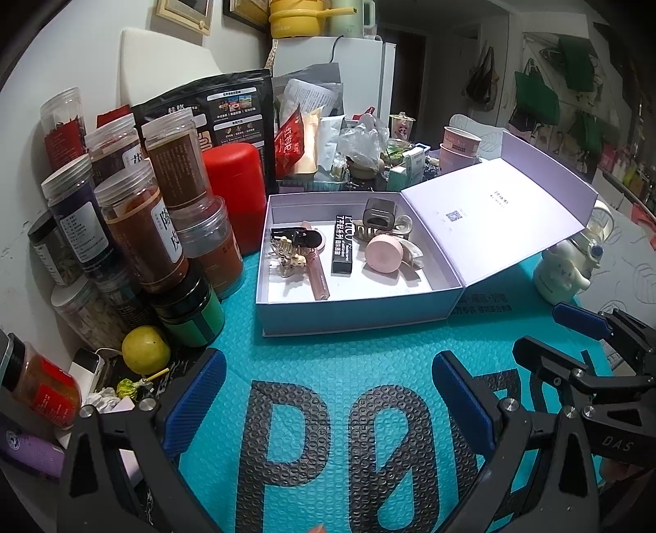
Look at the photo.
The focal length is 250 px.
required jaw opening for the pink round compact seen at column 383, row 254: 0.049 metres
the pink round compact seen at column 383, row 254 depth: 0.318 metres
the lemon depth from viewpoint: 0.201 metres
